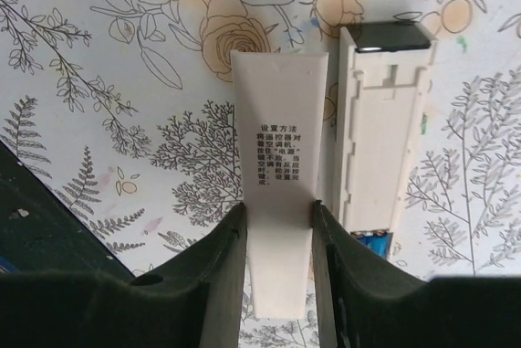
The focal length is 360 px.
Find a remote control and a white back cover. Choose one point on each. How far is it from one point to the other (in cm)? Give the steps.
Remote control: at (379, 144), depth: about 13.5 cm
White back cover: at (276, 163), depth: about 13.0 cm
Gap across the image: about 3.9 cm
Depth gap = 13.5 - 13.0 = 0.5 cm
Total distance = sqrt(gap across the image^2 + depth gap^2) = sqrt(3.9^2 + 0.5^2) = 3.9 cm
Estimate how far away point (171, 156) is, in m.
0.166
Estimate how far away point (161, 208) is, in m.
0.186
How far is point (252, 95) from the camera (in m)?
0.113
